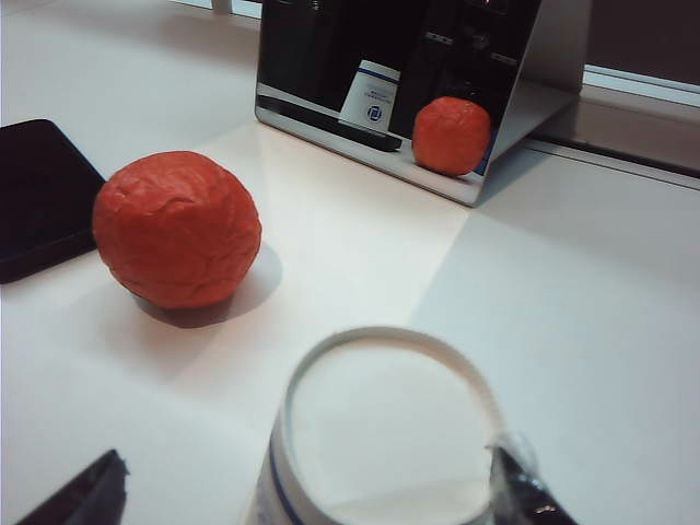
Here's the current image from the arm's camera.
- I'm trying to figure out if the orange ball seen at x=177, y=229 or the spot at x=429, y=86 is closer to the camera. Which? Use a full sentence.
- Looking at the orange ball seen at x=177, y=229 and the spot at x=429, y=86, the camera sits closer to the orange ball seen at x=177, y=229.
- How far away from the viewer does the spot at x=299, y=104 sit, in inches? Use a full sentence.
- Along the camera's viewing axis, the spot at x=299, y=104 is 14.8 in out.
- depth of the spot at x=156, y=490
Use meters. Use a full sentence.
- The spot at x=156, y=490 has a depth from the camera of 0.185 m.
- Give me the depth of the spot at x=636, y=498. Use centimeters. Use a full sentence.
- Looking through the camera, the spot at x=636, y=498 is about 19.0 cm away.
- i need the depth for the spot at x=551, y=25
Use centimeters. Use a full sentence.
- In camera coordinates, the spot at x=551, y=25 has a depth of 36.1 cm.
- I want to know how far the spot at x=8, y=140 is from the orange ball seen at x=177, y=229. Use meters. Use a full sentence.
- A straight line from the spot at x=8, y=140 to the orange ball seen at x=177, y=229 would be 0.227 m long.
